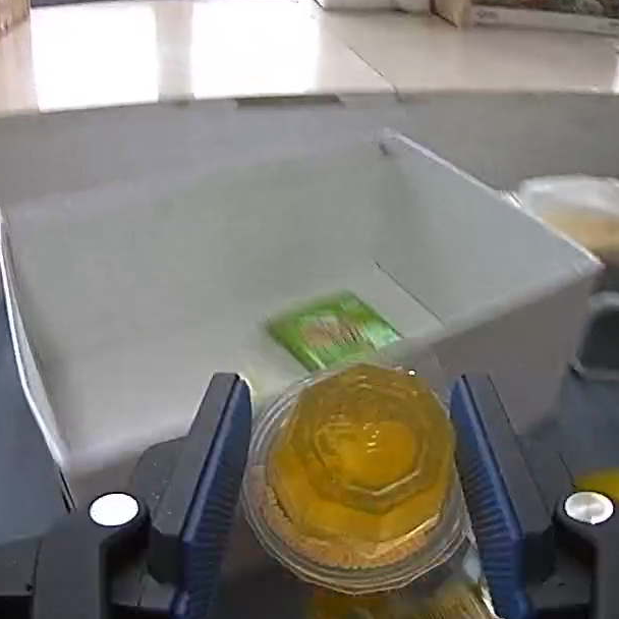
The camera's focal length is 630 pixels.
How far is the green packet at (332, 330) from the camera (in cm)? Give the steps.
Actual size ~ 7.5 cm
Opposite edges: (280, 346), (382, 317)
Size in the image = sqrt((382 - 280)**2 + (346 - 317)**2) = 106 px
Distance from the camera = focal length * actual size / size in the image = 630 * 7.5 / 106 = 44.6 cm
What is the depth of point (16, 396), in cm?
36.1
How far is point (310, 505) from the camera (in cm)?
11.2
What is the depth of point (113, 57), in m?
0.602
